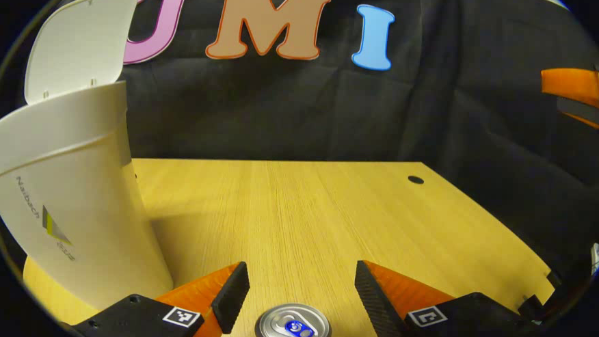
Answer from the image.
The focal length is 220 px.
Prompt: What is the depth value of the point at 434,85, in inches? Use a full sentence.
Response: In camera coordinates, the point at 434,85 has a depth of 22.7 in.

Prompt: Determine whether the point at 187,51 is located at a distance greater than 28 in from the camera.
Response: no

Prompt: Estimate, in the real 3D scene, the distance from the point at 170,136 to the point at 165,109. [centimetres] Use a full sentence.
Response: The distance from the point at 170,136 to the point at 165,109 is 9.7 cm.

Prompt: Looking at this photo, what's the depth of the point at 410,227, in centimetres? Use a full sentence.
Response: Relative to the camera, the point at 410,227 sits at a depth of 37.3 cm.

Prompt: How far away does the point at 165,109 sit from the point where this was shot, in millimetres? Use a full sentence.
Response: From the lens, the point at 165,109 is about 519 mm away.

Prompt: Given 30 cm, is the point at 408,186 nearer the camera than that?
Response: no

